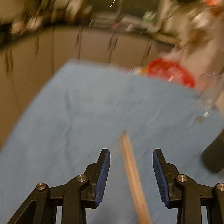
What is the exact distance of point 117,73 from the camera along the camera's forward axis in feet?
1.780

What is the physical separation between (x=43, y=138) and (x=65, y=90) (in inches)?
7.32

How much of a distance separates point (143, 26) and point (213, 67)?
1351 mm

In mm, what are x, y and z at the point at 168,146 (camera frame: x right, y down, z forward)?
(135, 83, 299)

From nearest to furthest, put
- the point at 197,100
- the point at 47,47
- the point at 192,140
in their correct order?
the point at 192,140, the point at 197,100, the point at 47,47

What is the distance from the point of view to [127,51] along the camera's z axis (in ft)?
4.545

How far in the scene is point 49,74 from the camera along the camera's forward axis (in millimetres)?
1539

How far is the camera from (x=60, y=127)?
29.2cm

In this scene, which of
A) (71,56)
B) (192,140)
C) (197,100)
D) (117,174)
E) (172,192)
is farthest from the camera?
(71,56)

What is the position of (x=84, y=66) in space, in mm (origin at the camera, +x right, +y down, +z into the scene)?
(-121, -192, 546)

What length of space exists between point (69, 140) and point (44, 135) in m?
0.059

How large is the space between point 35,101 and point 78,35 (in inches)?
50.33

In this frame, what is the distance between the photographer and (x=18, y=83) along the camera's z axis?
3.189 feet

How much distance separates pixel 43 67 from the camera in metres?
1.348

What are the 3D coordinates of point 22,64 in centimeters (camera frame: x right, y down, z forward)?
(-79.1, -41.3, 95.0)

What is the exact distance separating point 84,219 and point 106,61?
158.4 cm

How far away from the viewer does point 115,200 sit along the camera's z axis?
19.5cm

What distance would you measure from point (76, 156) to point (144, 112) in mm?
224

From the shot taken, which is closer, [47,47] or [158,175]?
[158,175]

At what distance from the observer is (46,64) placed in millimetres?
1379

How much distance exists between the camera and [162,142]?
307 mm

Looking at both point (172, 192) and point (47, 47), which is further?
point (47, 47)

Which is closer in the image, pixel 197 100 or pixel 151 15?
pixel 197 100
